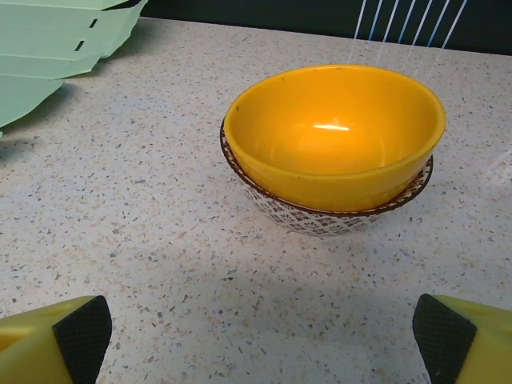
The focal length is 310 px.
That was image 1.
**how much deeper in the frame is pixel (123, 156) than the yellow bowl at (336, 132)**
4.4 centimetres

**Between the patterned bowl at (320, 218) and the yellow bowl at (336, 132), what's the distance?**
8.0 centimetres

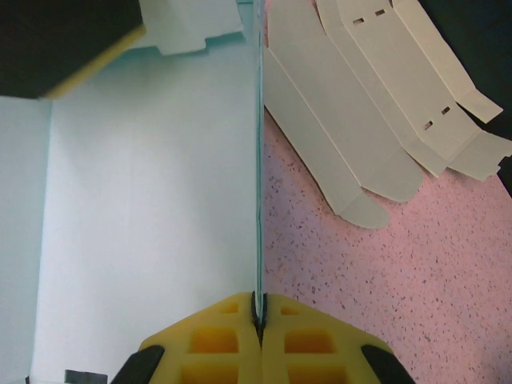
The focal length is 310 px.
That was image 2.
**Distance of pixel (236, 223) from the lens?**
14.1 centimetres

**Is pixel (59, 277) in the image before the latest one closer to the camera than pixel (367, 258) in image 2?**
yes

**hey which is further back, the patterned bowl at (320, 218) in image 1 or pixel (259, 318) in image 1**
pixel (259, 318) in image 1

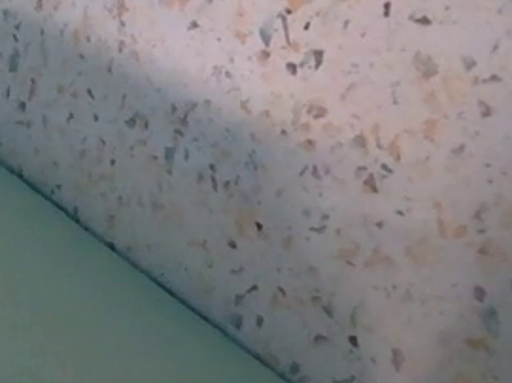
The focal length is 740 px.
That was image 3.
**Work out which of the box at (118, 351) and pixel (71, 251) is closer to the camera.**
the box at (118, 351)

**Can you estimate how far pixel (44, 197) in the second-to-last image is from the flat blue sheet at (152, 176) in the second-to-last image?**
5.5 centimetres

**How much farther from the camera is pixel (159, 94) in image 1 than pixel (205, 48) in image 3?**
18.9 centimetres

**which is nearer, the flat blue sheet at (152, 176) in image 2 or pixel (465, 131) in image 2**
the flat blue sheet at (152, 176) in image 2

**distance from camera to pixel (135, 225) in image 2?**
14.3 centimetres

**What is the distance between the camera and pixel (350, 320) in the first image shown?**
17.2 centimetres

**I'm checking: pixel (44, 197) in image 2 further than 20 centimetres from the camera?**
no

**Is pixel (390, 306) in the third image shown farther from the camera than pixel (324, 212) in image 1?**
no

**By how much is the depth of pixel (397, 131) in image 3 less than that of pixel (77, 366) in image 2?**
4.4 centimetres

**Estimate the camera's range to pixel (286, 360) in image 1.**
15.8 centimetres

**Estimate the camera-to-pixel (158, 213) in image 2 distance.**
14.3 centimetres

